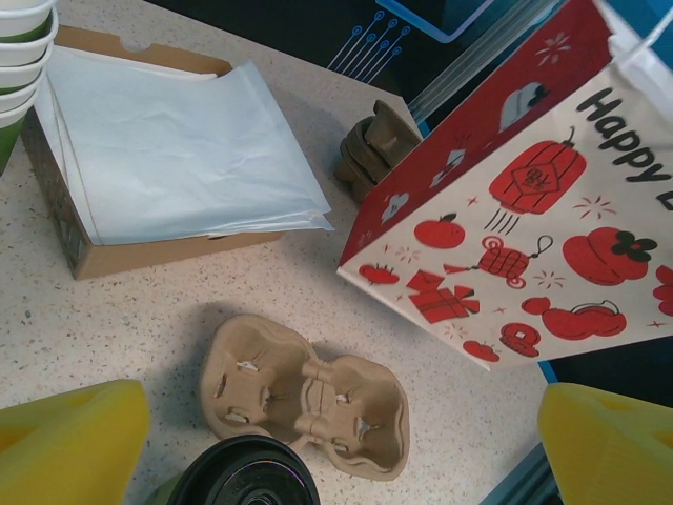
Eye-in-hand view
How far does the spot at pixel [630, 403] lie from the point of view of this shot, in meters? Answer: roughly 0.077m
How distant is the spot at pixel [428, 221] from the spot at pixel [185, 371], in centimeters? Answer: roughly 23.0cm
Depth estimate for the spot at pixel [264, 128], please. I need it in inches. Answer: roughly 17.5in
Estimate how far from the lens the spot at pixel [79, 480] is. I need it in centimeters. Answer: roughly 7.1cm
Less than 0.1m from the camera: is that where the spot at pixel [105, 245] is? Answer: no
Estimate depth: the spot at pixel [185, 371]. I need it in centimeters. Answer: roughly 33.4cm
